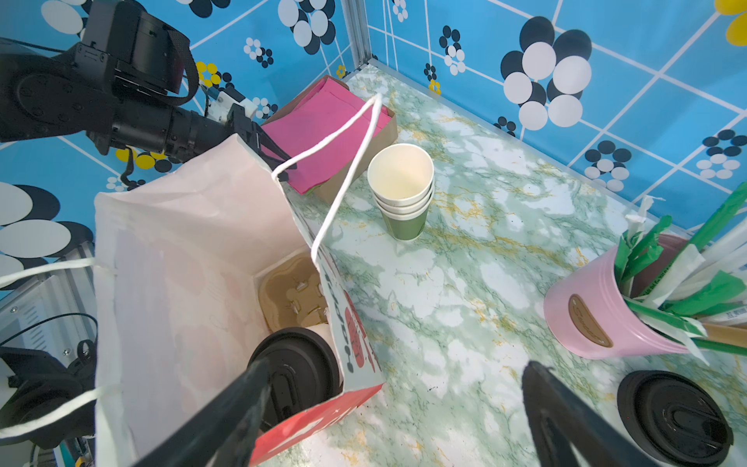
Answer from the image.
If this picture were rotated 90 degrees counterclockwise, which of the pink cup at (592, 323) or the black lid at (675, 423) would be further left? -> the pink cup
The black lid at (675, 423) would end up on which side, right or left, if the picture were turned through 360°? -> right
